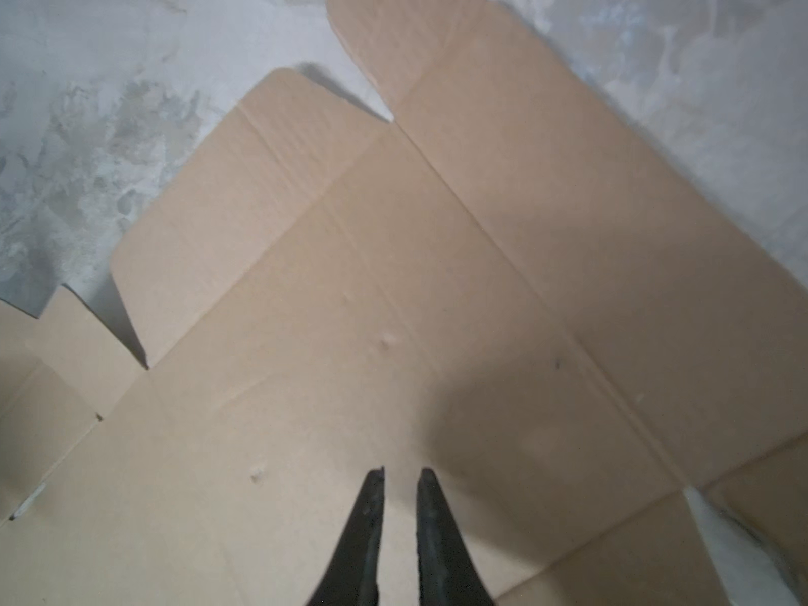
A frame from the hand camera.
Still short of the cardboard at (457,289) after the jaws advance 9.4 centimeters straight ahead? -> no
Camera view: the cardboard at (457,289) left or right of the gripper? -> I'm going with right.
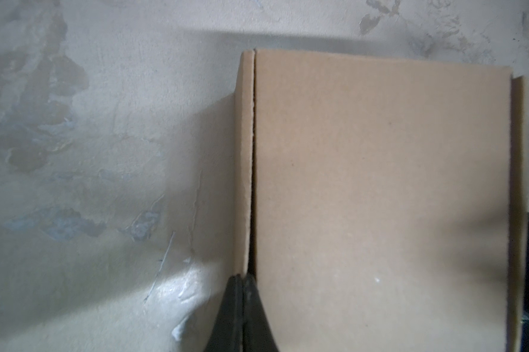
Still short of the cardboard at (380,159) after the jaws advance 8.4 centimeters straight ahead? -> no
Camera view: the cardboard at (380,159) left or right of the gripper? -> I'm going with right.
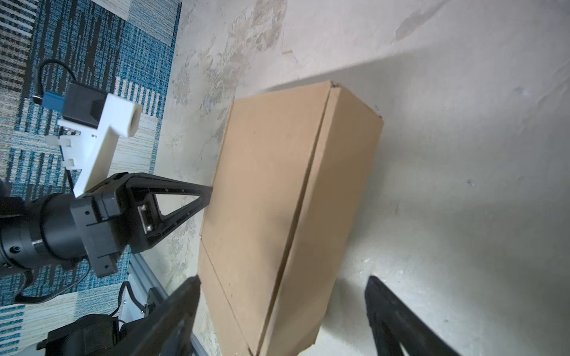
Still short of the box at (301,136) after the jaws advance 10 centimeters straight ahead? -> no
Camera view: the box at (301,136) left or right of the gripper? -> I'm going with right.
